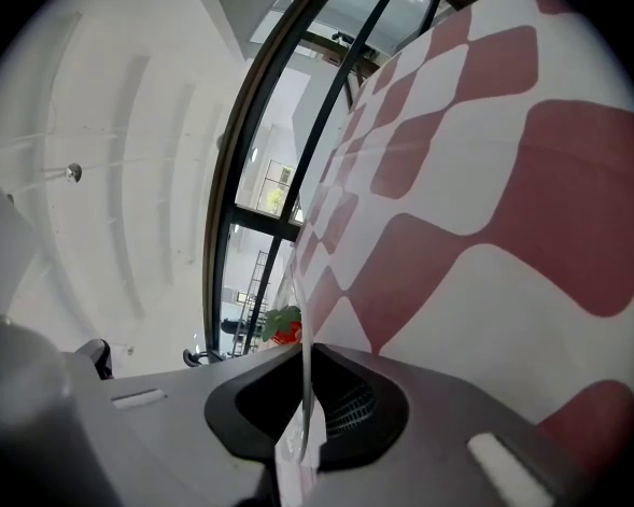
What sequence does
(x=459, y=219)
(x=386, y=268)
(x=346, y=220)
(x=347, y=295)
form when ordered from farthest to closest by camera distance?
1. (x=346, y=220)
2. (x=347, y=295)
3. (x=386, y=268)
4. (x=459, y=219)

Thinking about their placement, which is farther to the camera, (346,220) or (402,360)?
(346,220)

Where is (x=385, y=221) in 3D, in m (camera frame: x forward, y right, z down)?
(0.128, 0.056, -0.027)

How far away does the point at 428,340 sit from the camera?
0.068 metres

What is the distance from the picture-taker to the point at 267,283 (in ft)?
2.046

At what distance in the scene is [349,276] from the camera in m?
0.157

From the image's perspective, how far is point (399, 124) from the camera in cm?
13.4

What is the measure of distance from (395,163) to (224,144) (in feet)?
1.478

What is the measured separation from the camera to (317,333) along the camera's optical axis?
7.28 inches

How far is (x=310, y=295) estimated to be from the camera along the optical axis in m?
0.241

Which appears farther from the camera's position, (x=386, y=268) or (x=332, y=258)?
(x=332, y=258)

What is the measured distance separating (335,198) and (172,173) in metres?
4.328

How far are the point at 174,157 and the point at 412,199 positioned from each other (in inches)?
173.18

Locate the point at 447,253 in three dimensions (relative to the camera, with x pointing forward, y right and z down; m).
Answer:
(0.073, 0.068, -0.001)

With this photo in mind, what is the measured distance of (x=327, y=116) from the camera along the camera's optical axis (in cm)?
39.1

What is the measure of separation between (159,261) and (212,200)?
14.397 ft

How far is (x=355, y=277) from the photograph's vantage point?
0.147 metres

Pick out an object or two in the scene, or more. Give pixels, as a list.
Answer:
- strawberry (284, 324)
- plate (307, 372)
